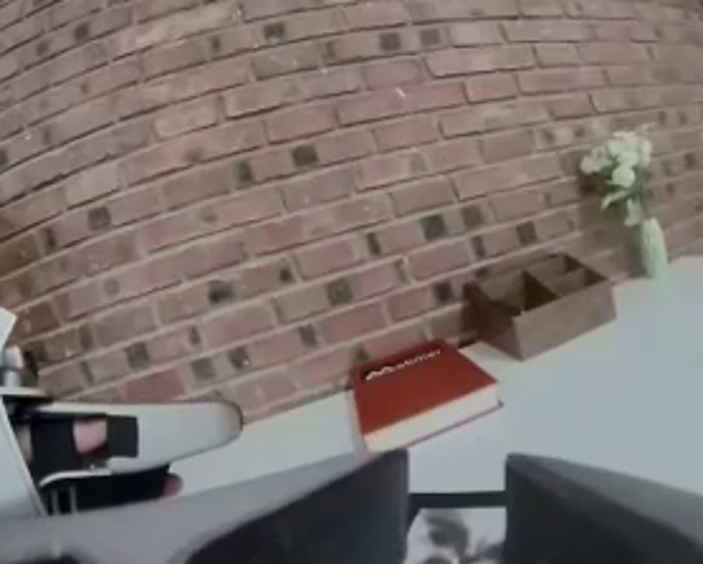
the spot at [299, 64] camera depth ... 61.9 centimetres.
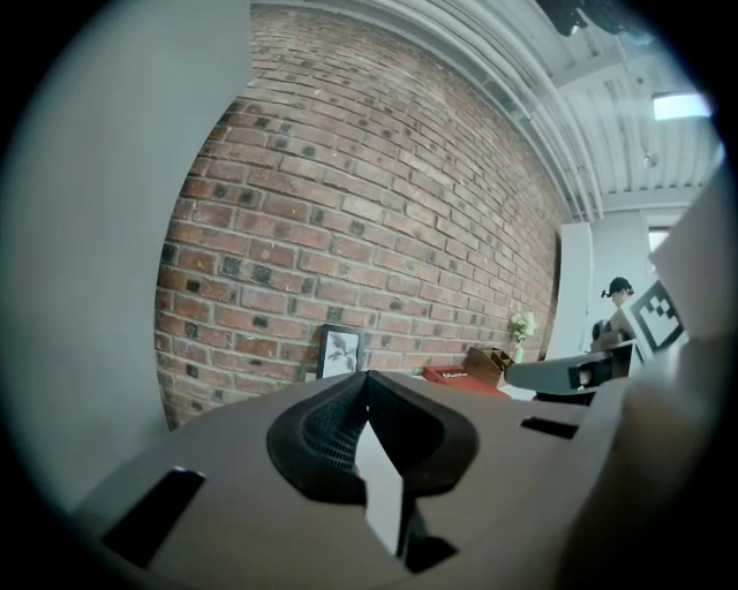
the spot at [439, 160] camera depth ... 51.5 centimetres.
